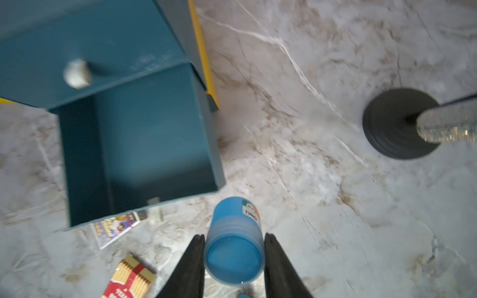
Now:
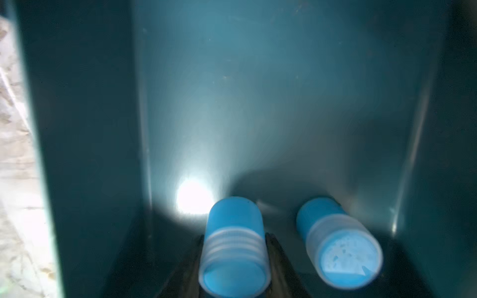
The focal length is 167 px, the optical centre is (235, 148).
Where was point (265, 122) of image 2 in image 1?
[150, 127]
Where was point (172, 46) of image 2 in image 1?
[110, 111]
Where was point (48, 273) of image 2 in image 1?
[64, 277]
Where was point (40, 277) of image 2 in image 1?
[60, 281]
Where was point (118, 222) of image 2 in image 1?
[91, 181]
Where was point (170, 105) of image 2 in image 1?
[112, 132]
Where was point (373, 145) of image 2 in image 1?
[193, 121]
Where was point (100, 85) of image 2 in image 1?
[82, 128]
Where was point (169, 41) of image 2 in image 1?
[109, 110]
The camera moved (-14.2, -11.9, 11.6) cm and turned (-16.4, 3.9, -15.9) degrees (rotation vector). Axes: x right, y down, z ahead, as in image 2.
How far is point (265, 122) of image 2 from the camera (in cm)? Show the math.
Same point in image 1: (150, 127)
Lens distortion: small
Corrected for the turn = (150, 127) rotated by (16.4, -3.9, 15.9) degrees = (143, 45)
Shift in x = 143 − 265 = -122 px
Pixels from centre = 143 − 235 = -92 px
Depth = (focal length × move right − pixels from centre × move ahead) / shift = (167 × (-14.2) − (-92) × 11.6) / (-122) = (-2371.4 − (-1067.2)) / (-122) = -1304.2 / (-122) = 10.7 cm
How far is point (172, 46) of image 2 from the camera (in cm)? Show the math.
Same point in image 1: (110, 111)
Lens distortion: small, but non-square pixels can throw off triangulation
Depth ≈ 10.0 cm
